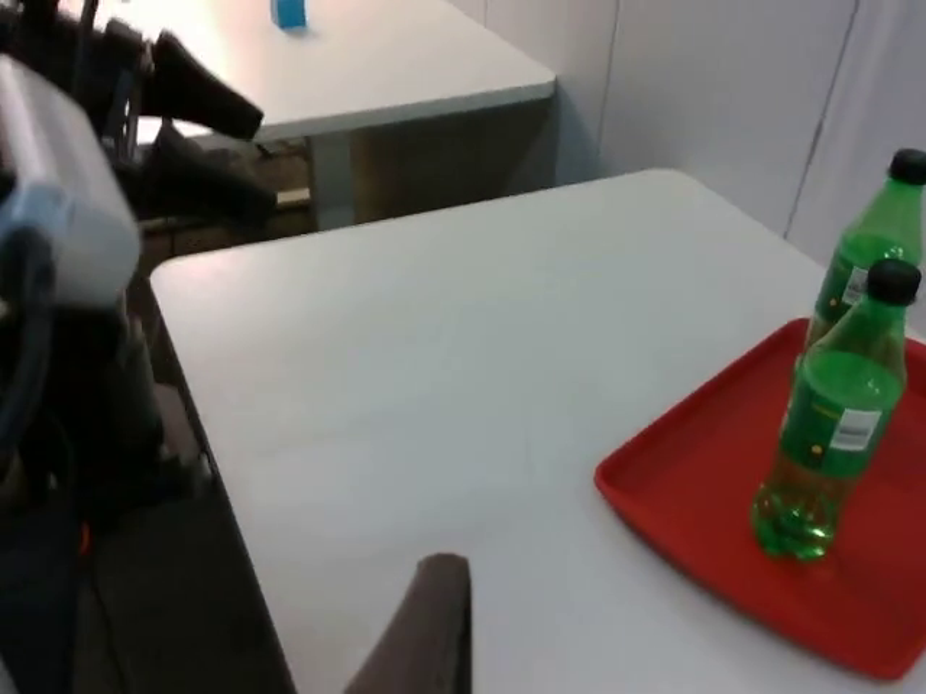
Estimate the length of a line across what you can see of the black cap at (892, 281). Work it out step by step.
True span ≈ 2.5 cm
Edge pixels: (888, 302), (898, 261)
Span in pixels = sqrt((898 - 888)^2 + (302 - 261)^2) = 42 px
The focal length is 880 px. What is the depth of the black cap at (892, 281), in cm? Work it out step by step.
Distance from the camera = focal length * true span / span in pixels = 880 * 2.5 / 42 = 52.4 cm
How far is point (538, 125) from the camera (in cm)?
150.4
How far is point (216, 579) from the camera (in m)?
1.563
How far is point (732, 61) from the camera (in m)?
1.033
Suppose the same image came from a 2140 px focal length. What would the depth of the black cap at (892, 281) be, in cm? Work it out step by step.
Distance from the camera = focal length * true span / span in pixels = 2140 * 2.5 / 42 = 127.4 cm
